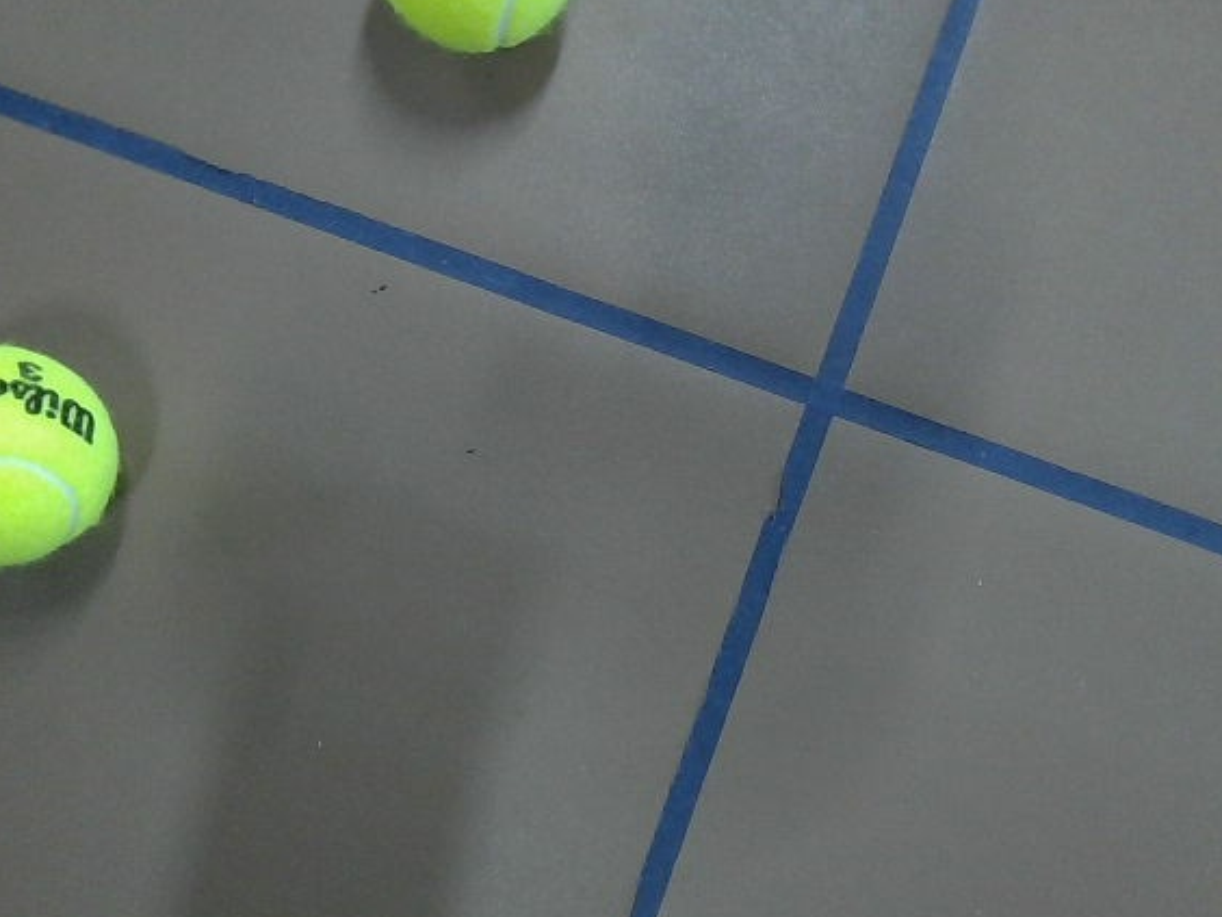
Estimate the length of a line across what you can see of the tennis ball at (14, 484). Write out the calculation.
Real size ≈ 6.5 cm
Edge pixels: (14, 347), (14, 564)
Apparent size = 564 - 347 = 217 px
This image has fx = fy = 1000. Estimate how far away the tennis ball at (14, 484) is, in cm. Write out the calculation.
Distance = focal length · real size / apparent size = 1000 · 6.5 / 217 = 30.0 cm
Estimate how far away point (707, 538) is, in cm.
34.8
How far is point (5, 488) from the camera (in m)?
0.288
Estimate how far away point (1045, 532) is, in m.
0.350
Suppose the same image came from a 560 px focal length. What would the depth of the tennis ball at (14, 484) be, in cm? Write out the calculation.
Distance = focal length · real size / apparent size = 560 · 6.5 / 217 = 16.8 cm
